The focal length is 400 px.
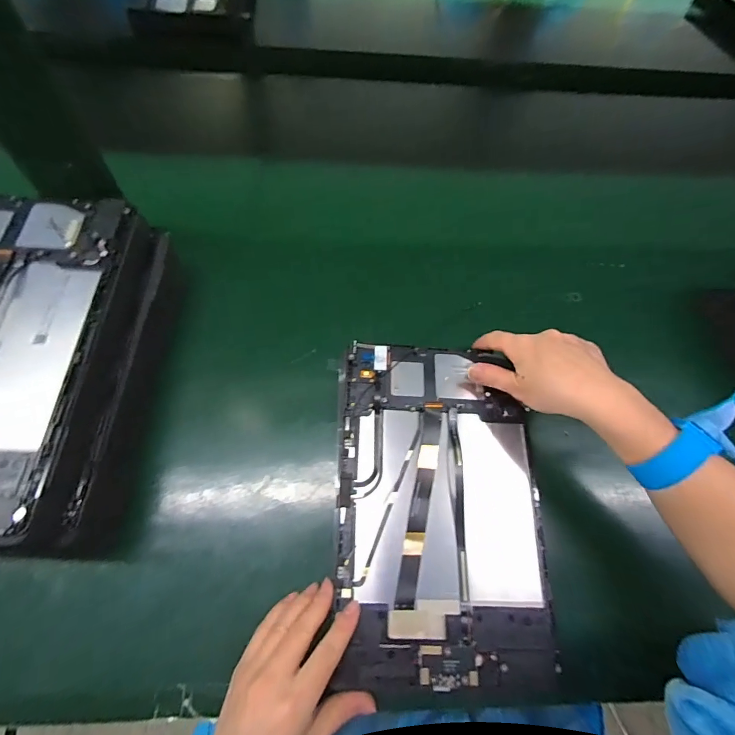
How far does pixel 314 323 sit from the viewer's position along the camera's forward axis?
66.0 centimetres

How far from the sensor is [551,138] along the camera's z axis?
89.2 centimetres

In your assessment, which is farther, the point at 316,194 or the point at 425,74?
the point at 425,74

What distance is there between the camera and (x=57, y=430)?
0.795 feet

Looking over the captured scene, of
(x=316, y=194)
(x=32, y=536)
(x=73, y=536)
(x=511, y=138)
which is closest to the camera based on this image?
(x=32, y=536)

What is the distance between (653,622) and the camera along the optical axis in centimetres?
29.6

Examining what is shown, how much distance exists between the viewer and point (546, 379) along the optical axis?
275 mm

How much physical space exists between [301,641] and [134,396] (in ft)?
0.67

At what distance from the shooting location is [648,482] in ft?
0.85

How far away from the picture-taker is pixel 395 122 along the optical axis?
87.0 centimetres

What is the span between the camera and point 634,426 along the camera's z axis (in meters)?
0.25

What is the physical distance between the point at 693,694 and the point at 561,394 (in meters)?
0.16

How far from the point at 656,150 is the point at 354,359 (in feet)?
3.08

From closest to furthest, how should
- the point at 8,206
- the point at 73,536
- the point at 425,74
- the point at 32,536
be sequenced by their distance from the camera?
1. the point at 32,536
2. the point at 73,536
3. the point at 8,206
4. the point at 425,74

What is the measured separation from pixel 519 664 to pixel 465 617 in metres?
0.04

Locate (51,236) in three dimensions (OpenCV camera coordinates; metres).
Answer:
(-0.236, -0.097, 0.299)

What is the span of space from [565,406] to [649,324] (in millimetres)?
277

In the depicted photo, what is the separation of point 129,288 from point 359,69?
73.6 cm

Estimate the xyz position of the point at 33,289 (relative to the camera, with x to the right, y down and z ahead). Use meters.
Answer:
(-0.233, -0.054, 0.280)

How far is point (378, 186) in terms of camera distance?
648mm

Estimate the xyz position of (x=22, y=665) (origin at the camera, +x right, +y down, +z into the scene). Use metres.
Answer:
(-0.226, 0.195, 0.263)

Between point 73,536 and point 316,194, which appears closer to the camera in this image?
point 73,536

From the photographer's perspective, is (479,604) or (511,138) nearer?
(479,604)
